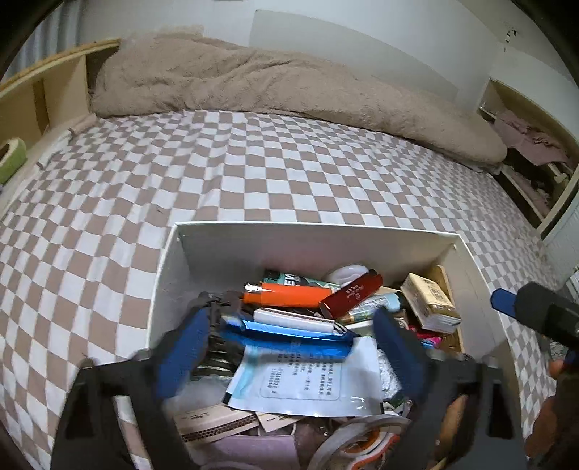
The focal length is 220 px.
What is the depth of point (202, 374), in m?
0.134
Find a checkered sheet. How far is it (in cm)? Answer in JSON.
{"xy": [253, 173], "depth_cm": 39.0}
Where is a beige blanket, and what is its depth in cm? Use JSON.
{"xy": [271, 86], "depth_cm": 58.3}
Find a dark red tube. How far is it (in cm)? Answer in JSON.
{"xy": [351, 294], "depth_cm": 20.1}
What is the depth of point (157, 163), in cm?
36.7
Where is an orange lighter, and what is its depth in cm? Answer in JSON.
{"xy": [290, 297], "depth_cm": 19.1}
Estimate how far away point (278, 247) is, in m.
0.191
